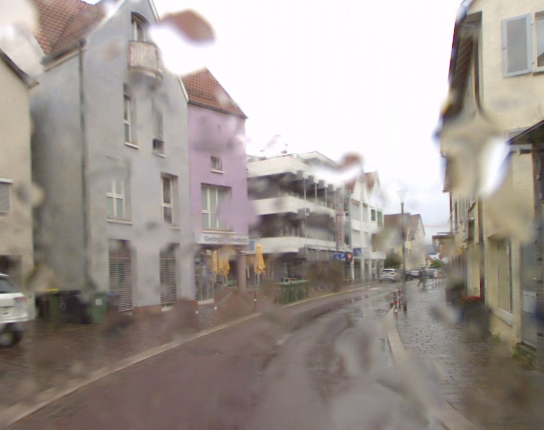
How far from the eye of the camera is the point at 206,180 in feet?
73.6

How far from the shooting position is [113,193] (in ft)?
55.1

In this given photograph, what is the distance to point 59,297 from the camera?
49.1 feet

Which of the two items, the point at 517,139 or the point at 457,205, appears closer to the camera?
the point at 517,139

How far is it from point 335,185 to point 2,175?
43.3m

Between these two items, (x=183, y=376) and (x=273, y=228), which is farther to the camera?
(x=273, y=228)

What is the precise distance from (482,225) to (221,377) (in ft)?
33.9

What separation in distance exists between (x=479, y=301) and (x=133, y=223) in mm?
11331

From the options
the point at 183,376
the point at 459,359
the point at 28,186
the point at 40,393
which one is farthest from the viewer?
the point at 28,186

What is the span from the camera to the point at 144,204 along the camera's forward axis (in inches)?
710

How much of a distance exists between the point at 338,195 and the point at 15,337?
48382 mm

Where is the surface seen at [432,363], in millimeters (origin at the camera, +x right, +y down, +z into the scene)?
(2640, 2528, 8428)

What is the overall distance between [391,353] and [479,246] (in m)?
7.82

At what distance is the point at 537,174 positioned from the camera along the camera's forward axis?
7813 millimetres

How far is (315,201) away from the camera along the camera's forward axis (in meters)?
47.5

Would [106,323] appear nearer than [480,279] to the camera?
Yes

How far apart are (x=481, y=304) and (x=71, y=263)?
529 inches

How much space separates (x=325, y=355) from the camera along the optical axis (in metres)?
9.34

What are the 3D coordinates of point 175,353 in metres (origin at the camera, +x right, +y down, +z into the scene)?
(-1.97, 2.72, 9.11)

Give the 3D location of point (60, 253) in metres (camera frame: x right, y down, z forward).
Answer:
(-7.60, 1.30, 16.02)

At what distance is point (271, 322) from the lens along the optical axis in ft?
50.2

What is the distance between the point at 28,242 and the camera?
15.4m

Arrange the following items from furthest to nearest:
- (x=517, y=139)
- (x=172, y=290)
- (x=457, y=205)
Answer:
(x=457, y=205), (x=172, y=290), (x=517, y=139)
